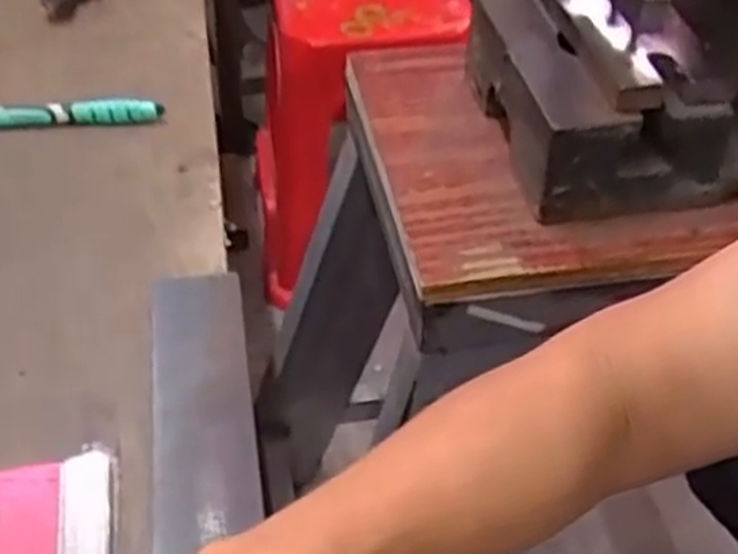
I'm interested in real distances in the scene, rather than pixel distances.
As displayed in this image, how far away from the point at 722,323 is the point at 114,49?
560mm

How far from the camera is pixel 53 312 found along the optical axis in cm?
53.3

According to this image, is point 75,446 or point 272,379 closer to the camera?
point 75,446

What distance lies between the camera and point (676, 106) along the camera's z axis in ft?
2.02

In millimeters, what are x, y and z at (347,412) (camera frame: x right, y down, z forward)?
(-26, 166, 1178)

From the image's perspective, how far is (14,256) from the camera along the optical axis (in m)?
0.56

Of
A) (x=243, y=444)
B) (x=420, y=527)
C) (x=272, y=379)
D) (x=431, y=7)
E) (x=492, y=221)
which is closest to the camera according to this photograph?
(x=420, y=527)

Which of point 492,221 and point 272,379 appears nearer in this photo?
point 492,221

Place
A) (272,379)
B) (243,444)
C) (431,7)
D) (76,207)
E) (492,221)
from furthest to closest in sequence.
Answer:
(431,7) > (272,379) > (492,221) > (76,207) > (243,444)

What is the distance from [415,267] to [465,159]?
129 millimetres

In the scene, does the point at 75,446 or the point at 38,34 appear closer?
the point at 75,446

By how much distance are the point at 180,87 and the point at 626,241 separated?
14.20 inches

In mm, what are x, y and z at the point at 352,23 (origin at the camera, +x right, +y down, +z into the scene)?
(-23, -357, 1330)

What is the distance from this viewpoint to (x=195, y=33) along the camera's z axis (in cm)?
78.1

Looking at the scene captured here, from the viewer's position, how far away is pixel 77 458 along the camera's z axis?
450 mm

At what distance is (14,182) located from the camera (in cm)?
61.4

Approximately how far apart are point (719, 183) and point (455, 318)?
21.1cm

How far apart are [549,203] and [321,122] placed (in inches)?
33.43

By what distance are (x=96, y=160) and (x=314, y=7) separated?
78.5cm

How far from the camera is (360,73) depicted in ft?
2.63

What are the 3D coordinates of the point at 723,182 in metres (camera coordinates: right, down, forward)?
(0.248, -0.066, 0.653)

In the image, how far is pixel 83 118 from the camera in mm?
672

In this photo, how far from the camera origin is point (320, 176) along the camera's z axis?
1.51 metres
